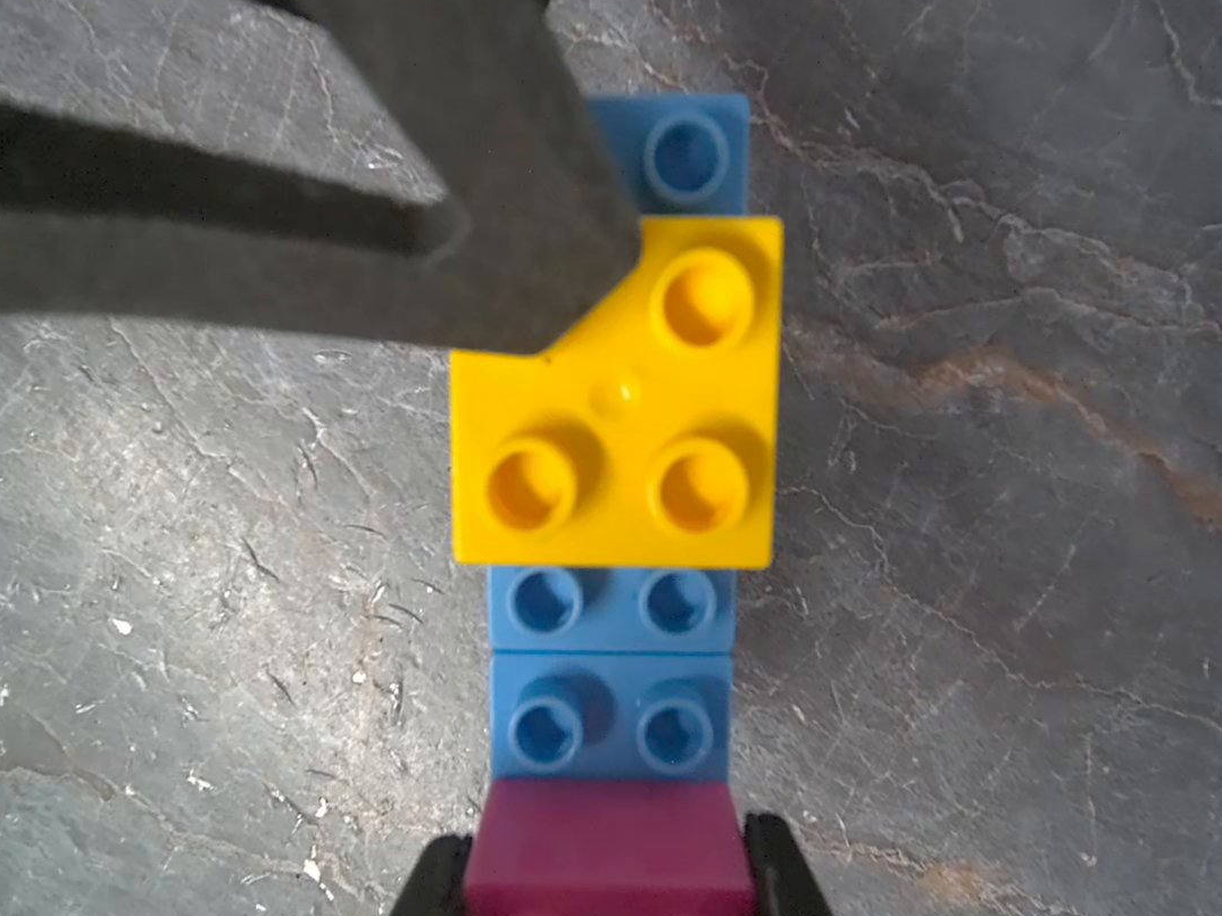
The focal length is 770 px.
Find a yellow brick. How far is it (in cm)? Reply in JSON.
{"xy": [625, 417], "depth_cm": 7.6}
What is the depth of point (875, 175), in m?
0.162
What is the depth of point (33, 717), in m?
0.185
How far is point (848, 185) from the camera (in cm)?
16.3
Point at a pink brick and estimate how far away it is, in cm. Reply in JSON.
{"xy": [608, 900], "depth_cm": 8.4}
